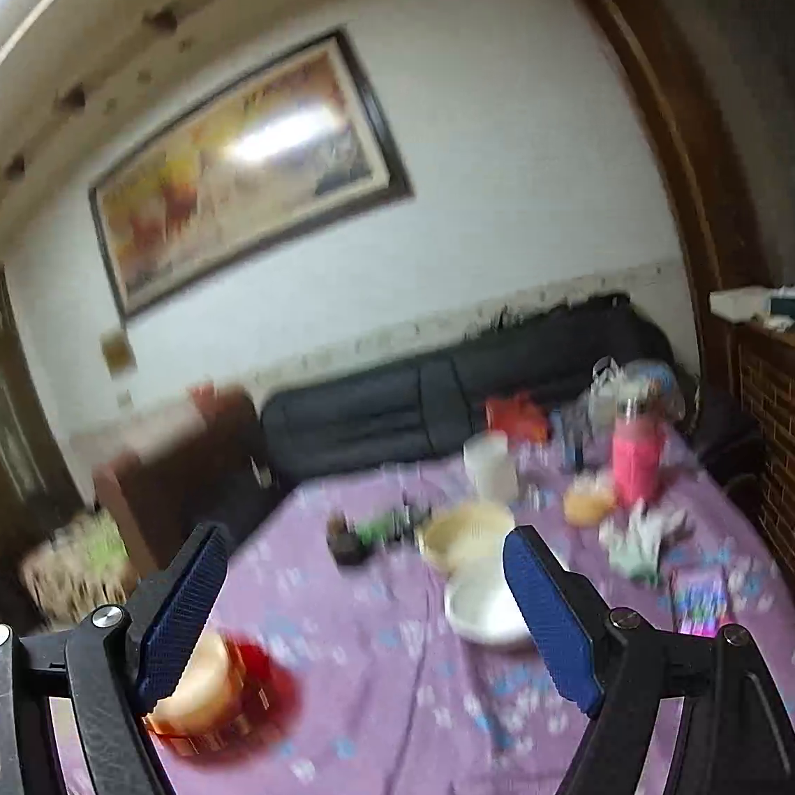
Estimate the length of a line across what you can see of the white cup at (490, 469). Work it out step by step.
Real span ≈ 8.4 cm
Edge pixels: (468, 476), (514, 462)
Span in the image = √((514 − 468)² + (476 − 462)²) = 48 px
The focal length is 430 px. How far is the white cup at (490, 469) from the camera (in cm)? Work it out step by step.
Distance = focal length × real span ÷ span in the image = 430 × 8.4 ÷ 48 = 75.2 cm
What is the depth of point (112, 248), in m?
2.304
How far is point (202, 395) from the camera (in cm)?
206.2
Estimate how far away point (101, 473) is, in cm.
143.4
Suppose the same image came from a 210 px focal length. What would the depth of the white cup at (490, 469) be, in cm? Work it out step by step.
Distance = focal length × real span ÷ span in the image = 210 × 8.4 ÷ 48 = 36.8 cm
